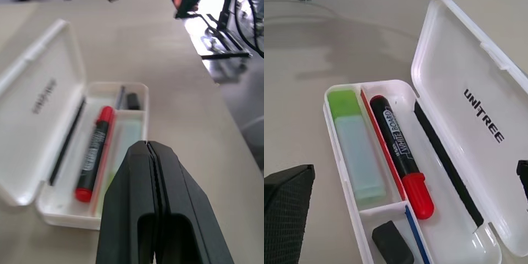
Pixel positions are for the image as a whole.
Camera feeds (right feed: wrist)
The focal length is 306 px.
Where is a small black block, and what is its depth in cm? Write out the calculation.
Pixel: (392, 247)
Opposite edges: (381, 254), (404, 240)
Span in pixels = sqrt((404 - 381)**2 + (254 - 240)**2) = 27 px
True span ~ 1.8 cm
Depth = focal length * true span / span in pixels = 306 * 1.8 / 27 = 20.4 cm
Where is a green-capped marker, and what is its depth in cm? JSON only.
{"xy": [355, 144], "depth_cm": 27.1}
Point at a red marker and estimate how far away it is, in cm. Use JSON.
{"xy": [400, 154], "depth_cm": 25.5}
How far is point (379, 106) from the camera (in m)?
0.29
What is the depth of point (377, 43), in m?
0.39
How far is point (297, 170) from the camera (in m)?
0.09
